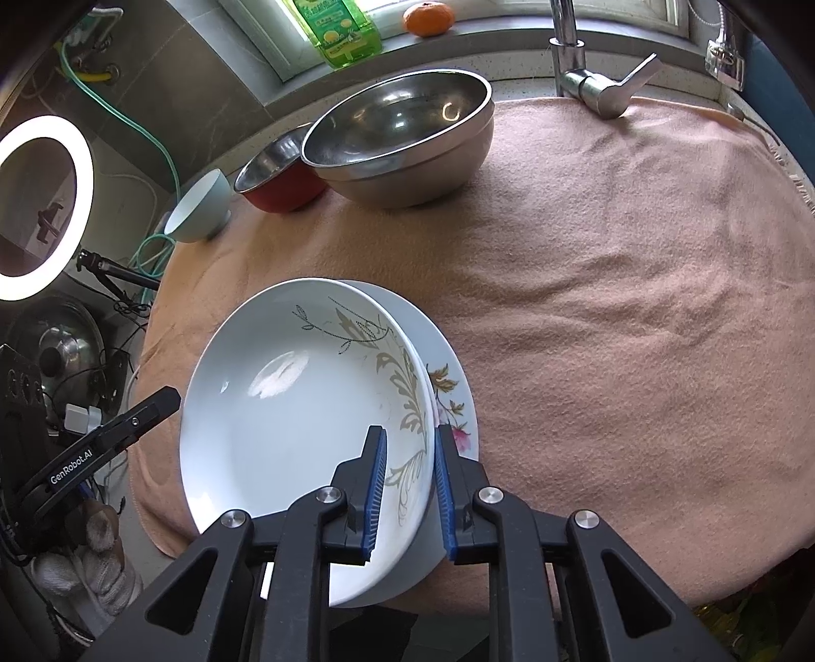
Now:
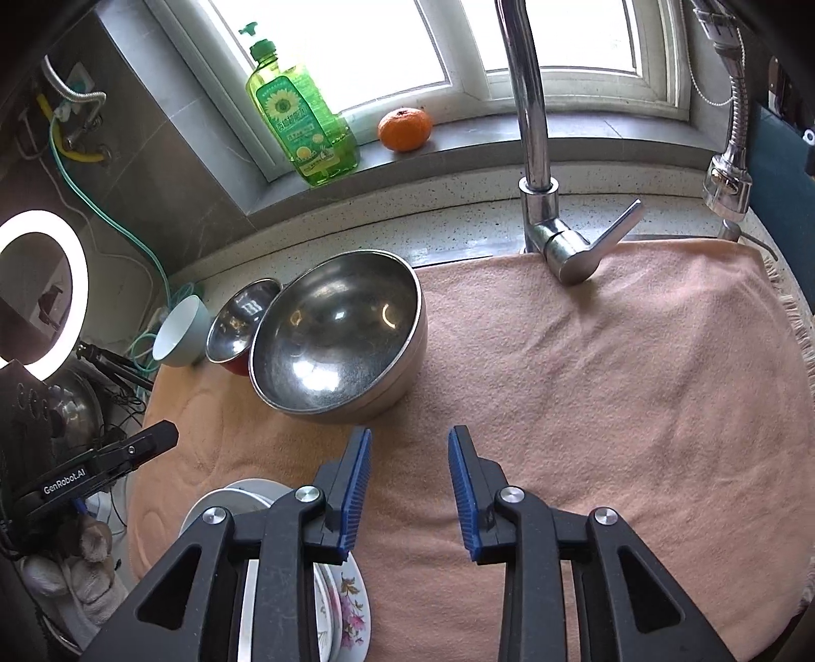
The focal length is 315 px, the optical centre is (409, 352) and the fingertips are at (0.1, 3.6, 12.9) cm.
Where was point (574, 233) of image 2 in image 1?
[603, 76]
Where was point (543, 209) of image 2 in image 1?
[572, 60]
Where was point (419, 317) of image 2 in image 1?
[488, 102]
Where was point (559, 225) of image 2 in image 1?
[588, 73]
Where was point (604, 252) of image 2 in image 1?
[631, 98]
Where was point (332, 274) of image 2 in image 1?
[393, 86]
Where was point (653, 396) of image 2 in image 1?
[703, 196]
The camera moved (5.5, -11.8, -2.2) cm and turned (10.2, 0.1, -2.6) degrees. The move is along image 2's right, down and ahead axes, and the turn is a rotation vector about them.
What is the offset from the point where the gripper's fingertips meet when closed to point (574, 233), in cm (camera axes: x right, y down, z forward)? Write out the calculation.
Match in image 1: (603, 76)
Lens distortion: too large to triangulate
Depth by eye ≈ 22.6 cm
Right of the camera ≈ 14.0 cm
Down from the camera ≈ -10.1 cm
From the fingertips = (right, down, depth) - fingertips = (14.0, -10.1, 22.6) - (0.1, 3.6, 12.9) = (13.9, -13.7, 9.7) cm
If I closed now, would that point be between the fingertips? no
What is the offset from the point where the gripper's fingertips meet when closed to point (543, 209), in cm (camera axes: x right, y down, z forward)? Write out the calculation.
Match in image 1: (572, 60)
Lens distortion: too large to triangulate
Depth by eye ≈ 24.0 cm
Right of the camera ≈ 11.9 cm
Down from the camera ≈ -12.8 cm
From the fingertips = (right, down, depth) - fingertips = (11.9, -12.8, 24.0) - (0.1, 3.6, 12.9) = (11.8, -16.4, 11.1) cm
If I closed now, would that point be between the fingertips? no
